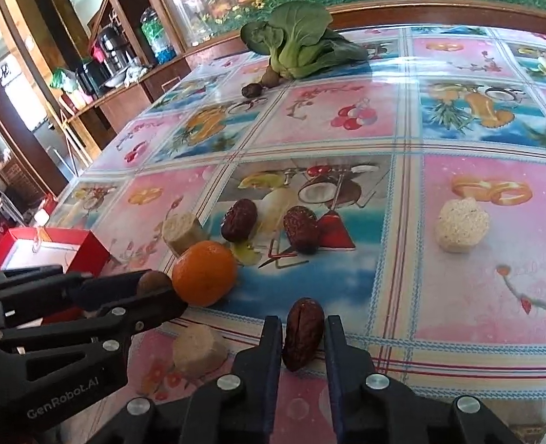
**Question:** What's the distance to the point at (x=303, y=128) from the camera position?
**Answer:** The point at (x=303, y=128) sits about 24.1 cm away.

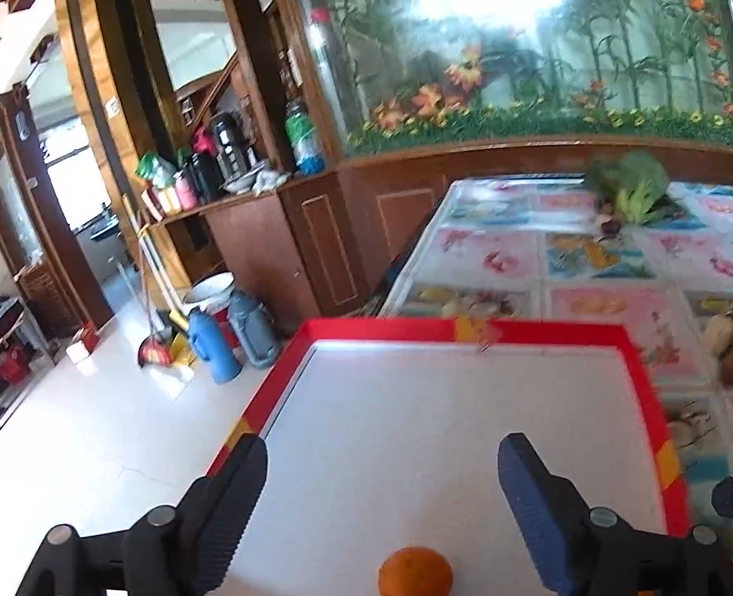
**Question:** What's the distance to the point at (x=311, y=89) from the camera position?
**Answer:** The point at (x=311, y=89) sits about 124.8 cm away.

